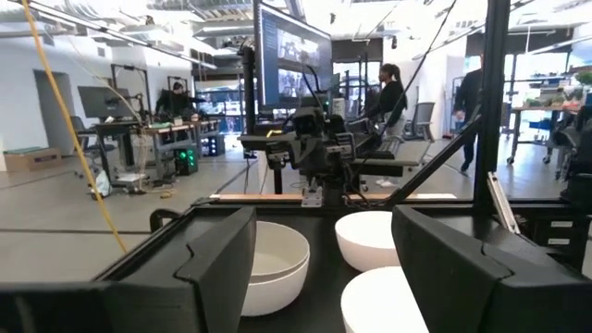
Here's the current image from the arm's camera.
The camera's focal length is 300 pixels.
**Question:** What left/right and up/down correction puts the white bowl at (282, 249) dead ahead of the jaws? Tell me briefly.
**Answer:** Move 3.7 centimetres left and 23.7 centimetres down.

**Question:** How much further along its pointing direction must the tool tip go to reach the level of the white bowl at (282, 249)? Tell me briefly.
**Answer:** About 32.3 centimetres, forward only.

